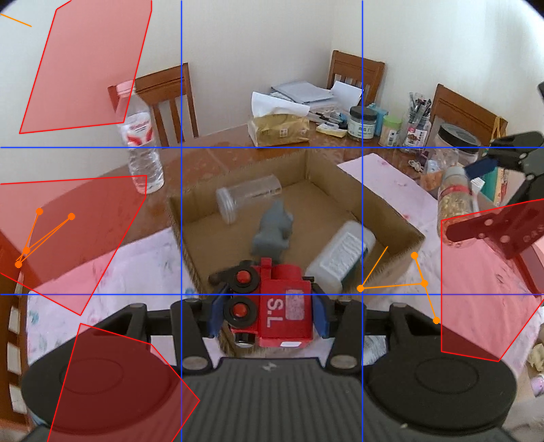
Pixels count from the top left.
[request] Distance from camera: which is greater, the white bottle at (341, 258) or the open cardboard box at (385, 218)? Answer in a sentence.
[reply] The open cardboard box is the farther one.
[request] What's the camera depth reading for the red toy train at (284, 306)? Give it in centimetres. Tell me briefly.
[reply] Close to 13.0 centimetres.
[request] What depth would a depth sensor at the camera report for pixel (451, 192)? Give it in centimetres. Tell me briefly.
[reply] Depth: 19.4 centimetres.
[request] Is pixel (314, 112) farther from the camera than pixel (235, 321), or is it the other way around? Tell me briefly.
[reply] Probably pixel (314, 112).
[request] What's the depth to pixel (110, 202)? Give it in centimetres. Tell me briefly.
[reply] About 44.3 centimetres from the camera.
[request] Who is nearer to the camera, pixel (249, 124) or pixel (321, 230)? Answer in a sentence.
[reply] Pixel (321, 230) is nearer the lens.
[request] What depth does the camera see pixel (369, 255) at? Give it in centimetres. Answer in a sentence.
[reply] I'd say 32.2 centimetres.
